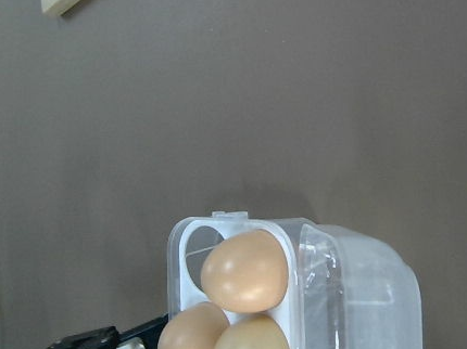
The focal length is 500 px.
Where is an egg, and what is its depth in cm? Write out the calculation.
Pixel: (244, 270)
Edges: (244, 233), (244, 312)
Apparent size = 312 - 233 = 79 px
Actual size ≈ 4.0 cm
Distance = focal length * actual size / apparent size = 500 * 4.0 / 79 = 25.3 cm
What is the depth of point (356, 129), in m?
0.28
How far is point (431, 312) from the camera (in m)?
0.24
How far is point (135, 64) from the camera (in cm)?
42.0
